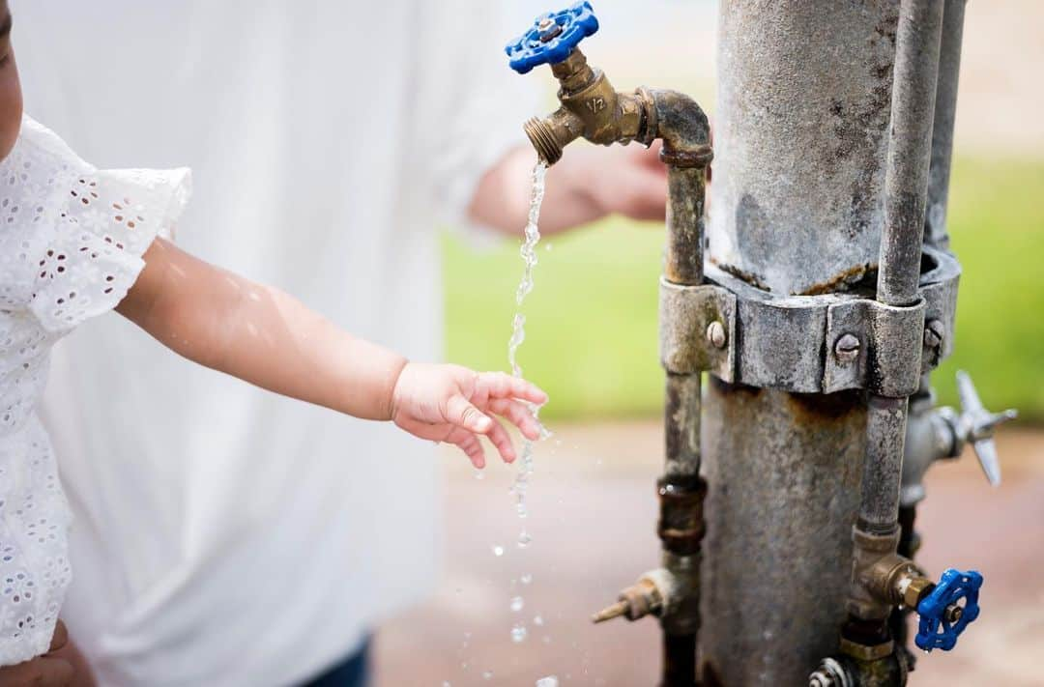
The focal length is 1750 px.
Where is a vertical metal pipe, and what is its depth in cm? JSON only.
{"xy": [682, 442], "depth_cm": 99.6}
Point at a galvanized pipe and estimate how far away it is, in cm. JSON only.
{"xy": [883, 465], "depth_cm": 93.9}
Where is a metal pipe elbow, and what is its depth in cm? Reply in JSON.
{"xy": [679, 128], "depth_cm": 94.6}
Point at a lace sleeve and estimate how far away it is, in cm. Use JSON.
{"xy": [102, 241], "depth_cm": 105.1}
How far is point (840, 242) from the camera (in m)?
0.939
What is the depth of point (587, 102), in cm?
92.8
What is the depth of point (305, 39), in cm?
139.9
